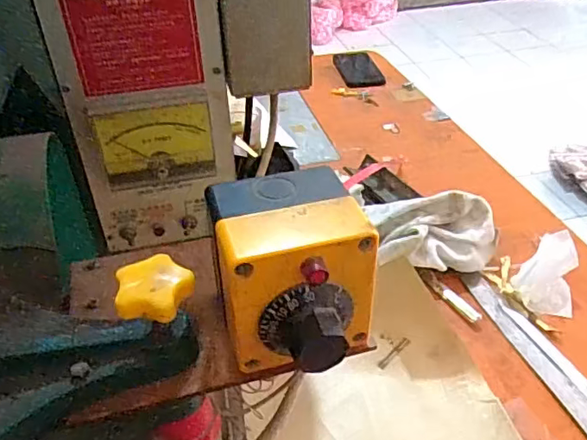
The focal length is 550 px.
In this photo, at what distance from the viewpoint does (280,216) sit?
0.837ft

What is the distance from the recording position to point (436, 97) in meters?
2.735

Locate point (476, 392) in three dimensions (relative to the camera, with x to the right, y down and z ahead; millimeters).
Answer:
(160, 151, 479)

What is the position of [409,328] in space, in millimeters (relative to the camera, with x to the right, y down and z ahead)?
(109, 102, 516)

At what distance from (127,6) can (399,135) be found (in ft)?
1.845

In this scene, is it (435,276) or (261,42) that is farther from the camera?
(435,276)

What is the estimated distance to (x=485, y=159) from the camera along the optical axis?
823 millimetres

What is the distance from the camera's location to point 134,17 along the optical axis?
1.380ft

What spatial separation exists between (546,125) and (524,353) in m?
2.212

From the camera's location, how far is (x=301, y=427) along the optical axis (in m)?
0.472

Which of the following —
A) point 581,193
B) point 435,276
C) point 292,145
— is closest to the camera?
point 435,276

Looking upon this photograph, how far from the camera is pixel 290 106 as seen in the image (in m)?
0.975

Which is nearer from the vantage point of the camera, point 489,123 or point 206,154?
point 206,154

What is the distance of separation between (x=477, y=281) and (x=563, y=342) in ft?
0.351

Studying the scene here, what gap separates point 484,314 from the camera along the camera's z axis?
0.574 m

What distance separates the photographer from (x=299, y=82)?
0.485 m

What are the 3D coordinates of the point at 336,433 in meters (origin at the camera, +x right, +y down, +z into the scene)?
(0.037, 0.183, 0.468)

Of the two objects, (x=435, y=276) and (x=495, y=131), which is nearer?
(x=435, y=276)

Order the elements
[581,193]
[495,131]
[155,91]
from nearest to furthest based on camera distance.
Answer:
[155,91] < [581,193] < [495,131]

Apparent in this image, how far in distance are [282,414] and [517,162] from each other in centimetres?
210.2

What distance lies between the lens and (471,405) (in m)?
0.474

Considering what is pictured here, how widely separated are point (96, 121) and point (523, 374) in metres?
0.445

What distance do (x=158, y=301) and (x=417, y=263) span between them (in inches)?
15.70
